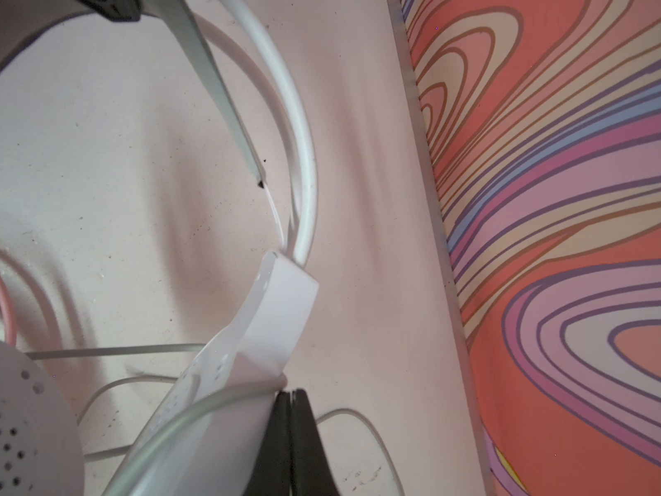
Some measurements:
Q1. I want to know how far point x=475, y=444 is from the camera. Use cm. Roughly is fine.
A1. 41 cm.

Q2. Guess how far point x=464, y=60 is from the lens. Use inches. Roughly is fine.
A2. 13 in.

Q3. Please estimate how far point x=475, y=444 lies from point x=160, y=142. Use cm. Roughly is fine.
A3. 52 cm.

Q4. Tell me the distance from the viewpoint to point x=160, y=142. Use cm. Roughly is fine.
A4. 23 cm.

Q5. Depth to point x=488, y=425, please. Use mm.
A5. 436 mm.

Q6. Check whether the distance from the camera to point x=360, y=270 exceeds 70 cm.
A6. Nope.

